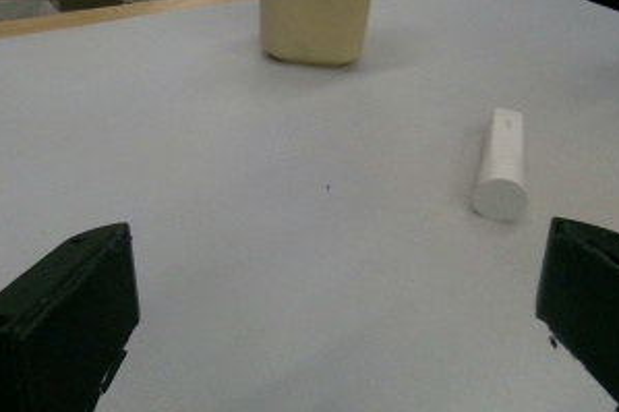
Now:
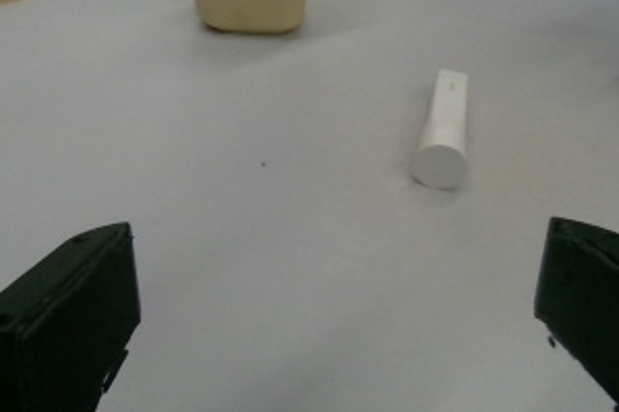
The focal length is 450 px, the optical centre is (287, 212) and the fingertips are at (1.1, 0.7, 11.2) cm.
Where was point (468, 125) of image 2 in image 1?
[525, 161]
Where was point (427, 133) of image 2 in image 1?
[487, 167]
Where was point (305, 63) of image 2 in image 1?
[363, 94]
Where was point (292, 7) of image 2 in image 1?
[352, 41]
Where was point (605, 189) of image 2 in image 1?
out of view
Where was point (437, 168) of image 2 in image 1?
[498, 201]
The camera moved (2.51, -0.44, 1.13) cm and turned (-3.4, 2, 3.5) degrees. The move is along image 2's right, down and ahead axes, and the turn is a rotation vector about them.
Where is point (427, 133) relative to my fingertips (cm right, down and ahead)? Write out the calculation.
In image 1: (487, 167)
Lens distortion: small
Without the rotation = (487, 167) rotated by (3.4, -2, -3.5) degrees = (466, 129)
Shift in x = 466 − 427 = 39 px
Pixels from centre = 466 − 287 = 179 px
Depth = (focal length × move right − pixels from centre × move ahead) ÷ shift = (450 × 2.51 − 179 × 1.13) ÷ 39 = (1129.5 − 202.27) ÷ 39 = 927.23 ÷ 39 = 23.8 cm
Right of the camera = (x − centre x) × depth ÷ focal length = (427 − 287) × 23.8 ÷ 450 = 7.4 cm
Down from the camera = (y − centre y) × depth ÷ focal length = (133 − 212) × 23.8 ÷ 450 = -4.2 cm
Offset = (right, down, depth) − fingertips = (7.4, -4.2, 23.8) − (1.1, 0.7, 11.2) = (6.3, -4.9, 12.6) cm
Between the fingers? no
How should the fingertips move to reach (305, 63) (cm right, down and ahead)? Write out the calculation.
In image 1: (363, 94)
Lens distortion: small
Without the rotation = (363, 94) rotated by (3.4, -2, -3.5) degrees = (340, 62)
Shift in x = 340 − 305 = 35 px
Pixels from centre = 340 − 287 = 53 px
Depth = (focal length × move right − pixels from centre × move ahead) ÷ shift = (450 × 2.51 − 53 × 1.13) ÷ 35 = (1129.5 − 59.89) ÷ 35 = 1069.61 ÷ 35 = 30.6 cm
Right of the camera = (x − centre x) × depth ÷ focal length = (305 − 287) × 30.6 ÷ 450 = 1.2 cm
Down from the camera = (y − centre y) × depth ÷ focal length = (63 − 212) × 30.6 ÷ 450 = -10.1 cm
Offset = (right, down, depth) − fingertips = (1.2, -10.1, 30.6) − (1.1, 0.7, 11.2) = (0.1, -10.8, 19.4) cm
Between the fingers? no
